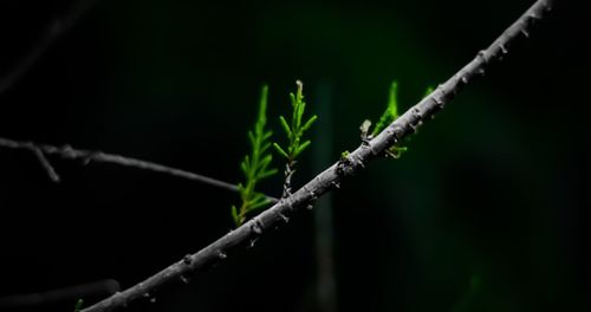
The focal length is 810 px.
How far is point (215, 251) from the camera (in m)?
0.222
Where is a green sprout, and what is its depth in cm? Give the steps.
Location: (255, 166)
Edge pixels: (241, 223), (267, 86)
Size in pixels = sqrt((267 - 241)^2 + (223 - 86)^2) = 139 px
Real size: about 4.3 cm
Depth = focal length * real size / size in pixels = 810 * 4.3 / 139 = 25.1 cm
